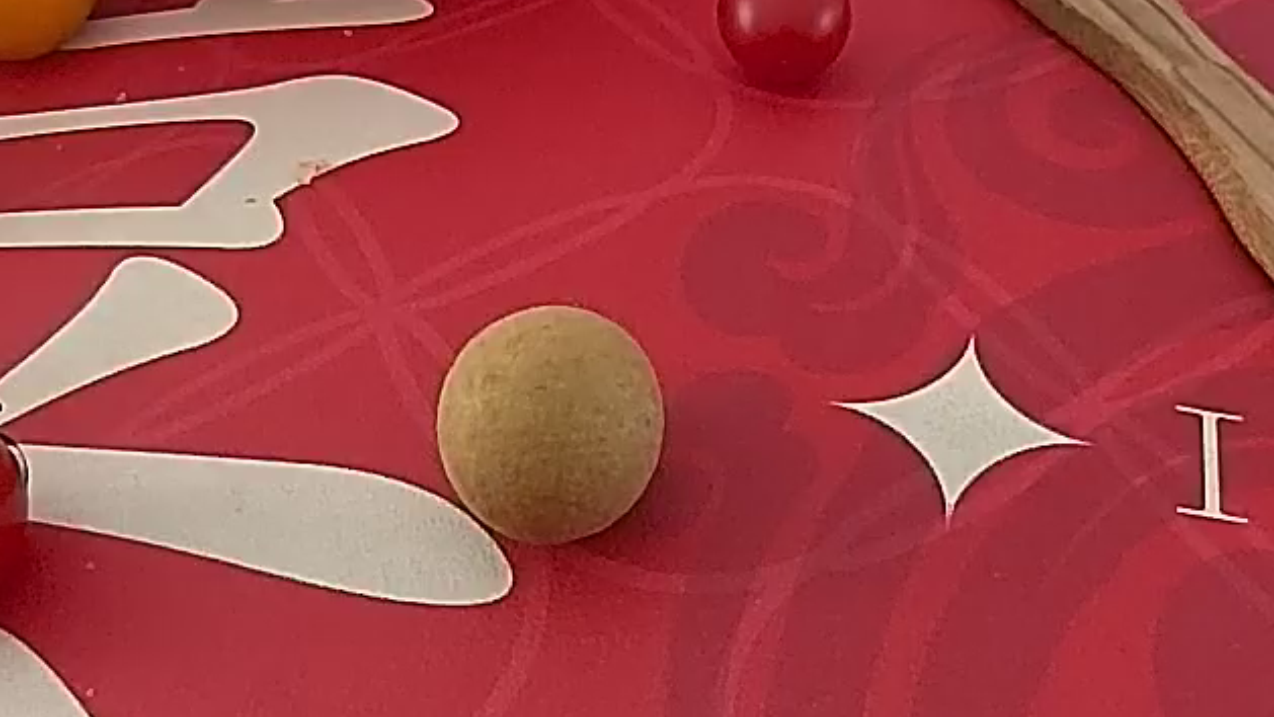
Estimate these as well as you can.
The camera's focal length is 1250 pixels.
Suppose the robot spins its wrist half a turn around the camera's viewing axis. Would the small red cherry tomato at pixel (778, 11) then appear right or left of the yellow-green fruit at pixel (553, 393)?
left
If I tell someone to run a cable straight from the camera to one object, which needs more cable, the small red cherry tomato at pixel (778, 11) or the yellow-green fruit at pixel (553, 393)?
the small red cherry tomato
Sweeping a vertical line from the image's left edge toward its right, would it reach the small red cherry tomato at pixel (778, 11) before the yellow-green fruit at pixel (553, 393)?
no
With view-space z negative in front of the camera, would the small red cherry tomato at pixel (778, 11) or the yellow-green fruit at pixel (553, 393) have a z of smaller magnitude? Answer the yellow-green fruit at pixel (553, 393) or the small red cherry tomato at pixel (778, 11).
the yellow-green fruit
